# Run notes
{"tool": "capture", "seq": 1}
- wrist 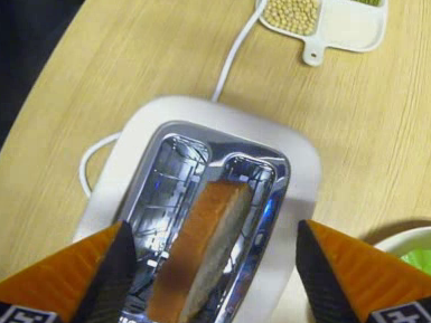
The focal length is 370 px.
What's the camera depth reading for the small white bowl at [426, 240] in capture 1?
about 13.0 in
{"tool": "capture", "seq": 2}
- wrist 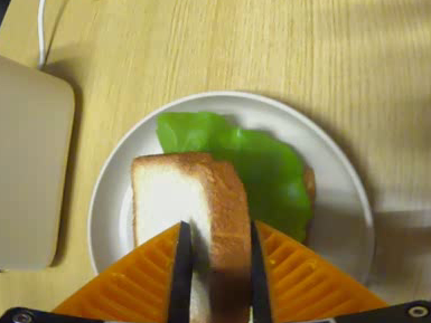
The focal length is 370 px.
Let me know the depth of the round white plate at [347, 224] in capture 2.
about 7.4 in
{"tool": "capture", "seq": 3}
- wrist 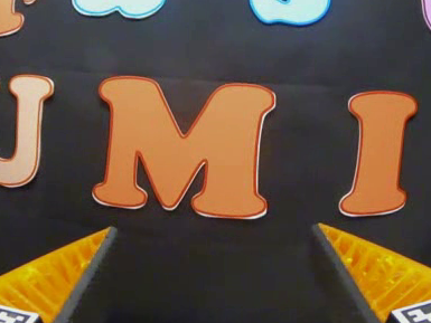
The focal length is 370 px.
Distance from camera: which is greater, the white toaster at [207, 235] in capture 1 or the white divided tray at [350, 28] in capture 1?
the white divided tray
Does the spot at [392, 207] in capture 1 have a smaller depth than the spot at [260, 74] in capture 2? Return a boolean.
false
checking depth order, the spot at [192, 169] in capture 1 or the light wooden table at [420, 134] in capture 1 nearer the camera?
the spot at [192, 169] in capture 1
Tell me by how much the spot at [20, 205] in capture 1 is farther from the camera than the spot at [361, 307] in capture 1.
about 11.8 in
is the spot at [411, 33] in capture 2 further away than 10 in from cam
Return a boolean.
false
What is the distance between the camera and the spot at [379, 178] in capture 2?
about 7.9 in
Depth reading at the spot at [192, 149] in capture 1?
about 8.6 in
